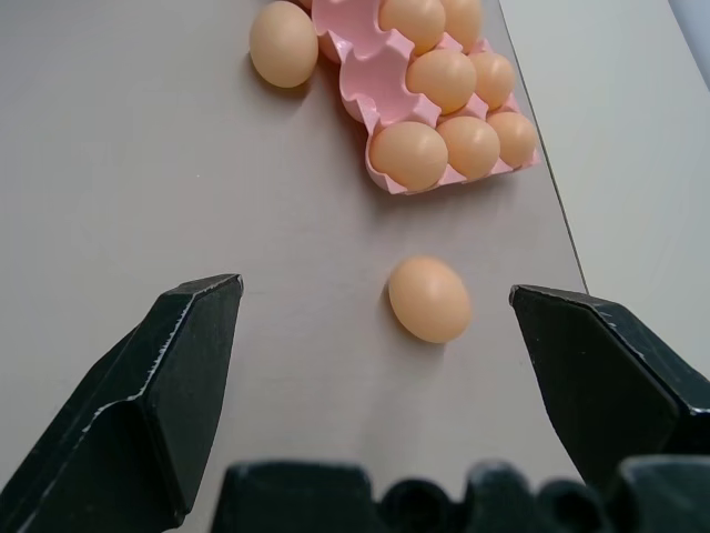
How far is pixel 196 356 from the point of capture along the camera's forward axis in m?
0.072

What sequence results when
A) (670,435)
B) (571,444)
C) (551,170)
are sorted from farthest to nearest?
(551,170) > (571,444) > (670,435)

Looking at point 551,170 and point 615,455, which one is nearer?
point 615,455

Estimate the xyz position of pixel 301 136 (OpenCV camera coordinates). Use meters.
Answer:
(-0.028, -0.074, 0.251)

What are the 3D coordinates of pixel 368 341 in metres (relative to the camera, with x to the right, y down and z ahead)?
(0.009, 0.038, 0.218)

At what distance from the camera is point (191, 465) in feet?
0.223

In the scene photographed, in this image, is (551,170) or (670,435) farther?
(551,170)

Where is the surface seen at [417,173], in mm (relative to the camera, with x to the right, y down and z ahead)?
(36, -49, 234)

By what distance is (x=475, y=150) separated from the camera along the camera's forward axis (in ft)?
0.835

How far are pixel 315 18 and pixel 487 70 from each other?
0.379 ft

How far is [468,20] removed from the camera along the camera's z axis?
11.56 inches

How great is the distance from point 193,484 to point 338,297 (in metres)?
0.154

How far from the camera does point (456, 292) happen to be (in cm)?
21.8

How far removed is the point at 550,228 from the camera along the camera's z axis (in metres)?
0.318

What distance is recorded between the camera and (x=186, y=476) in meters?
0.066

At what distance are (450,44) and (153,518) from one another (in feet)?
1.002

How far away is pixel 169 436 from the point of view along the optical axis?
61 millimetres

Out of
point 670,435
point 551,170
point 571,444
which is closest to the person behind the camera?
point 670,435

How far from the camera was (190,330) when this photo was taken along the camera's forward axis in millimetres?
69

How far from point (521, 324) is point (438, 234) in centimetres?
17.2

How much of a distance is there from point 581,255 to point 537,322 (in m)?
0.267

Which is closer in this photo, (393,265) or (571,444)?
(571,444)

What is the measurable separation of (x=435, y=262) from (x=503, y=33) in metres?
0.274
